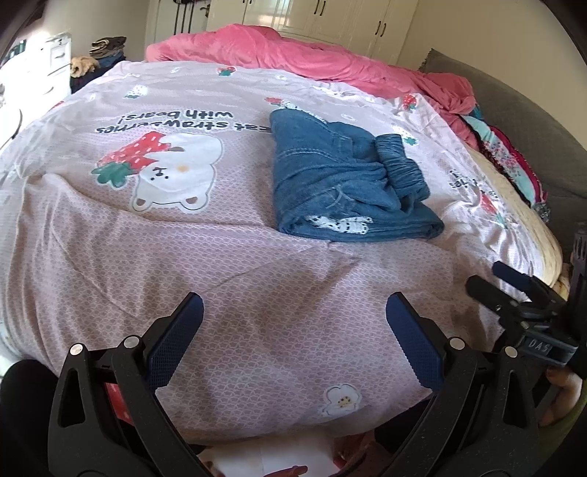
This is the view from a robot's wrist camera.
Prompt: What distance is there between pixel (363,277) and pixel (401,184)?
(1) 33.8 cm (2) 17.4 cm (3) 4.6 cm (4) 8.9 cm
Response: 4

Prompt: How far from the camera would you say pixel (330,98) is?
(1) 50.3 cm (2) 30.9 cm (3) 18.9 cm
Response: 1

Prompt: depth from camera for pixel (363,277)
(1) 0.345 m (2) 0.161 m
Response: 2

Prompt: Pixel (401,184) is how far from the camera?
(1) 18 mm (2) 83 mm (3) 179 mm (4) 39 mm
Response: 3

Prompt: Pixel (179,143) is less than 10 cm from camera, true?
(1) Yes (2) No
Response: 2

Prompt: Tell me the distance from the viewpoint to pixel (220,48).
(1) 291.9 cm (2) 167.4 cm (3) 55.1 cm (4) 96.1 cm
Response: 3

